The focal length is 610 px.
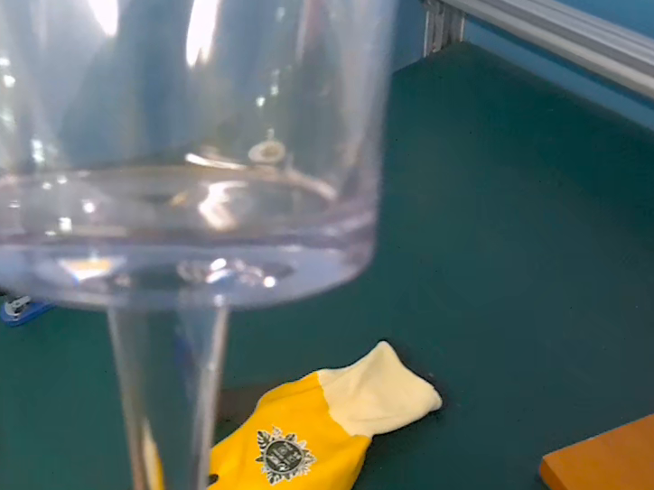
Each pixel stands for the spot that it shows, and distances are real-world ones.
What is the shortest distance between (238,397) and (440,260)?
229mm

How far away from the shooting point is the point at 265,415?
0.459 metres

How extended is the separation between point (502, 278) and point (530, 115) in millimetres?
245

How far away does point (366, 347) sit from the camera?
1.761 feet

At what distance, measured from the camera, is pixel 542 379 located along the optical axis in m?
0.513

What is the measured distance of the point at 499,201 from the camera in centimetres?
66.3

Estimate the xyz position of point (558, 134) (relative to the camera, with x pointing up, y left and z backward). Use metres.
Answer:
(0.102, -0.224, -0.736)

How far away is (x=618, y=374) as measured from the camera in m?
0.517

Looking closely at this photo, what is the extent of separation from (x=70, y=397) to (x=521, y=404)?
364 mm

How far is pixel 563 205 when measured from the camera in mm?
657

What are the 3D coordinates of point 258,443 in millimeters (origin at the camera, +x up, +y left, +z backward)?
(-136, 52, -441)

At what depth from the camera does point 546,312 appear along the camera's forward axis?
56.0 cm

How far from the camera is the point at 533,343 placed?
53.8 cm

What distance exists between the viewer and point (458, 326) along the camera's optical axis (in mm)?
552

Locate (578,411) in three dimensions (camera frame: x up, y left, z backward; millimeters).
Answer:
(-115, -170, -495)
